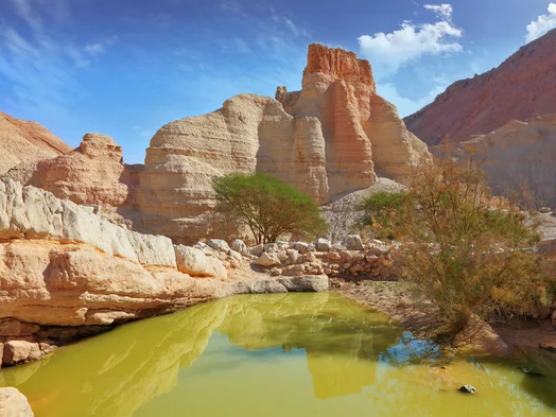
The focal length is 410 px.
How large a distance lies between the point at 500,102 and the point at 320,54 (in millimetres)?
42977

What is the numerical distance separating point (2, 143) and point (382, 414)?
4344 cm

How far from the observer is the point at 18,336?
19.6 feet

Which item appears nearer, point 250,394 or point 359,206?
point 250,394

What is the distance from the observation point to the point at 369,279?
12.0m

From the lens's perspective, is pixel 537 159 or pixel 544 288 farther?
pixel 537 159

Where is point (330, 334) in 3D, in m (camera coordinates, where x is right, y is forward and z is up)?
(0.92, 7.12, -2.20)

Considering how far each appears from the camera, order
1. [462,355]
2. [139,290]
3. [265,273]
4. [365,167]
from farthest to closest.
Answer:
1. [365,167]
2. [265,273]
3. [139,290]
4. [462,355]

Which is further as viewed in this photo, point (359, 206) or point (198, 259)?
point (359, 206)

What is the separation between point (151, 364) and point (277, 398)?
2.24 meters

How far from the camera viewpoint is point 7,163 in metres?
35.3

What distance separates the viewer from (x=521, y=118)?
6086 centimetres

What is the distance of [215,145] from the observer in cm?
2855

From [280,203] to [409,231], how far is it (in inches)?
577

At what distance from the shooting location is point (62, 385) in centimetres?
505

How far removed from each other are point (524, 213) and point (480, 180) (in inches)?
37.0

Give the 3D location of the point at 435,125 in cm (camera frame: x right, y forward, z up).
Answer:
(2850, 7347, 1497)

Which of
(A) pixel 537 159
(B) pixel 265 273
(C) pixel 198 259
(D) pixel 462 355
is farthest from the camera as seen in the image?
(A) pixel 537 159

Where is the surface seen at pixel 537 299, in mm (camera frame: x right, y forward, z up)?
(4322, 6718, -1519)

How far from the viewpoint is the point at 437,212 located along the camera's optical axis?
7.14 m

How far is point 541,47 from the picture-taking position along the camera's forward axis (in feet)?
227

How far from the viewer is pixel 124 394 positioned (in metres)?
4.92

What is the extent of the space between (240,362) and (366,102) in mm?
35023
